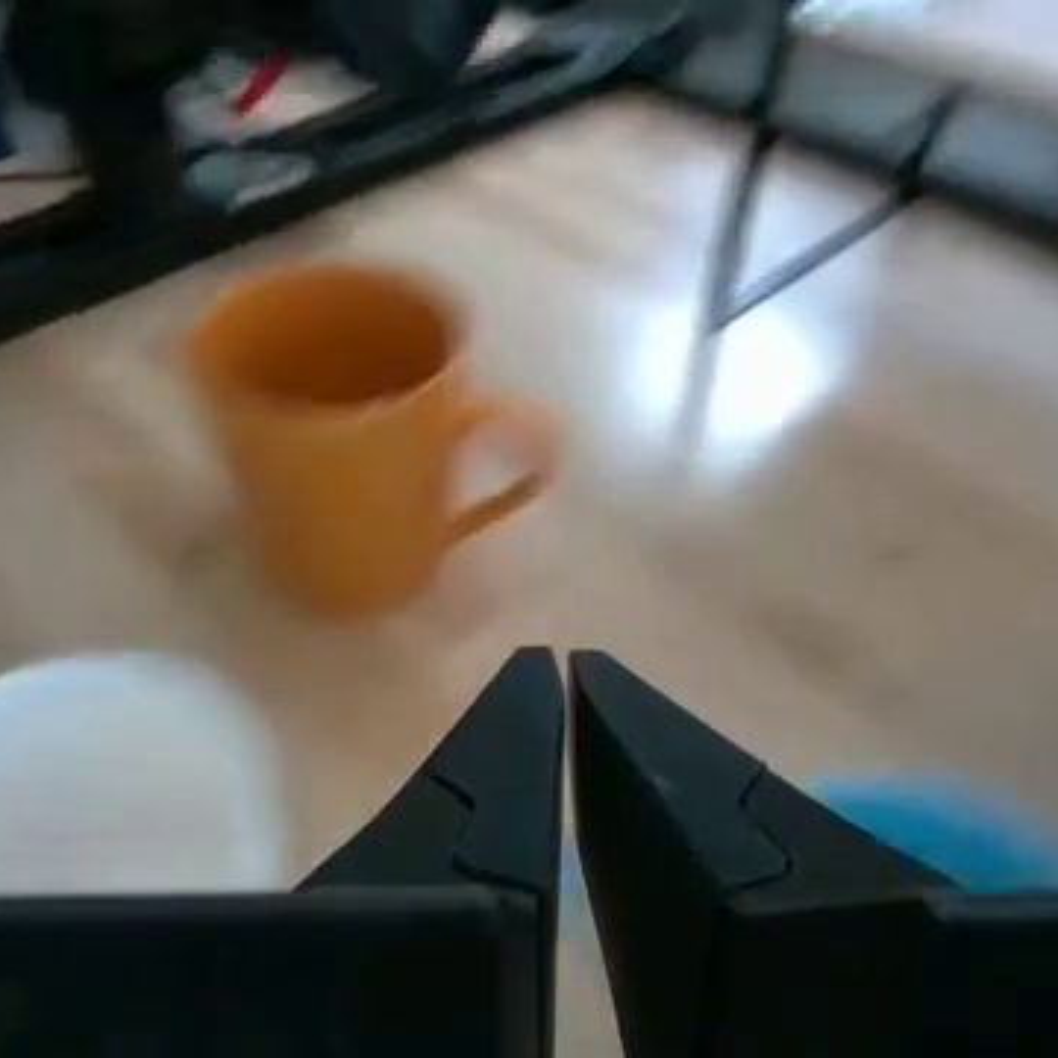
The orange mug at (318, 351) has a width of 0.089 m.
The distance of the orange mug at (318, 351) from the white mug at (83, 780) is about 0.163 m.
In camera coordinates, the white mug at (83, 780) has a depth of 0.221 m.
